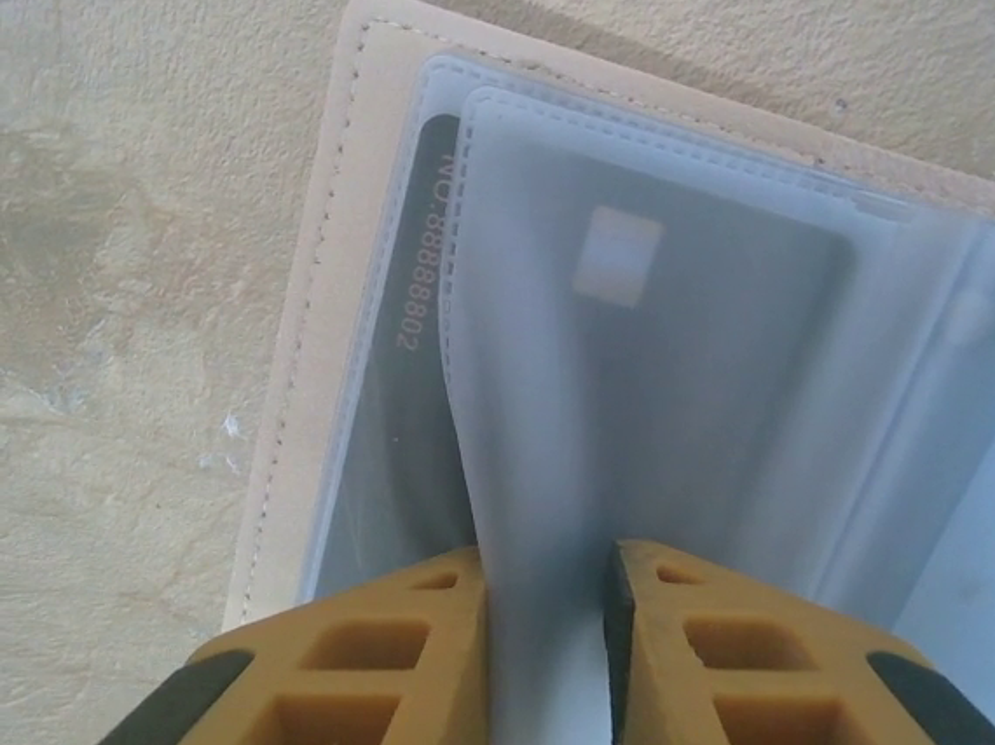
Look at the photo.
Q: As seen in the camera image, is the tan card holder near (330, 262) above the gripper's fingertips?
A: Yes.
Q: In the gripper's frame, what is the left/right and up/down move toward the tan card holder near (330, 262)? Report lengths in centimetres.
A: Left: 3.3 centimetres / up: 3.7 centimetres.
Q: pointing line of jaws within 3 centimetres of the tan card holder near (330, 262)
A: No.
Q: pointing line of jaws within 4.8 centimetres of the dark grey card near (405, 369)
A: Yes.
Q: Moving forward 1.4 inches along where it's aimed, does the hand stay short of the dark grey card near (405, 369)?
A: No.
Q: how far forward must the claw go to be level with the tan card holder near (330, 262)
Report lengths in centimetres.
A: Approx. 2.2 centimetres.
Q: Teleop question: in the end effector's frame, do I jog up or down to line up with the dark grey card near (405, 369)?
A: Up.
